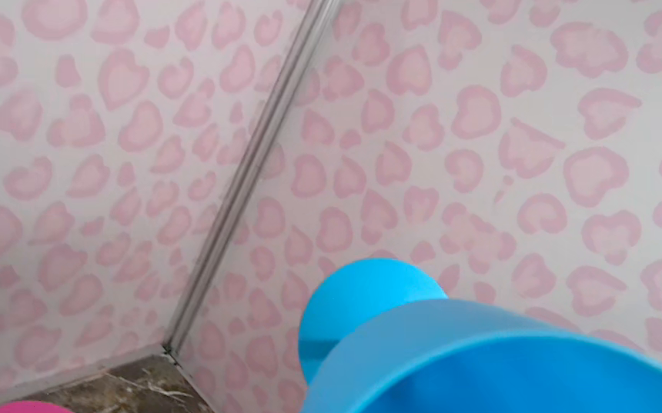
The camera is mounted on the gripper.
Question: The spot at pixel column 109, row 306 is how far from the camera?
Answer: approx. 81.8 cm

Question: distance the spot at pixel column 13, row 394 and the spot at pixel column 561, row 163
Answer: approx. 82.1 cm

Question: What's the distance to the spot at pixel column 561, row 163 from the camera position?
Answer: approx. 71.8 cm

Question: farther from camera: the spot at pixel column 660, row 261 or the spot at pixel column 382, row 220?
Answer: the spot at pixel column 382, row 220

